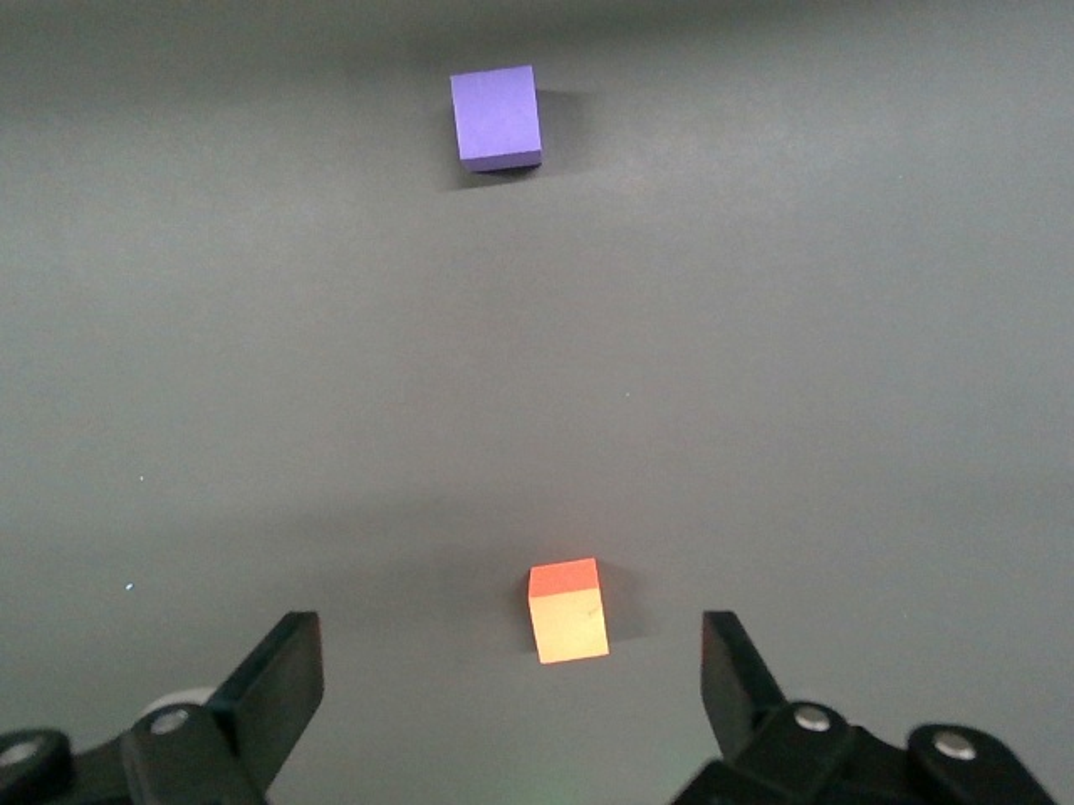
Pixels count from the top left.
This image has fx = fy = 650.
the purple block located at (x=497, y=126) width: 59 mm
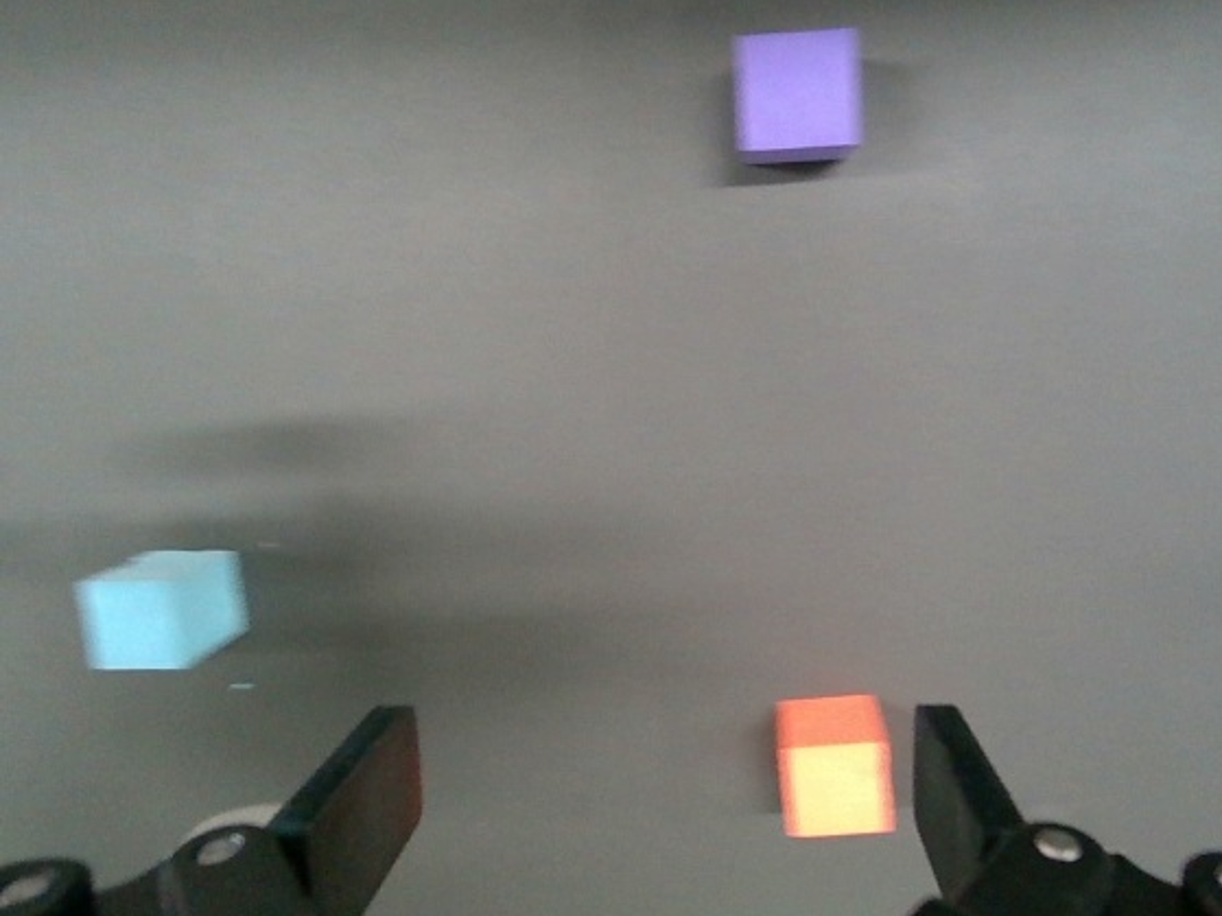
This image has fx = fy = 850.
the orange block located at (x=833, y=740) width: 67 mm
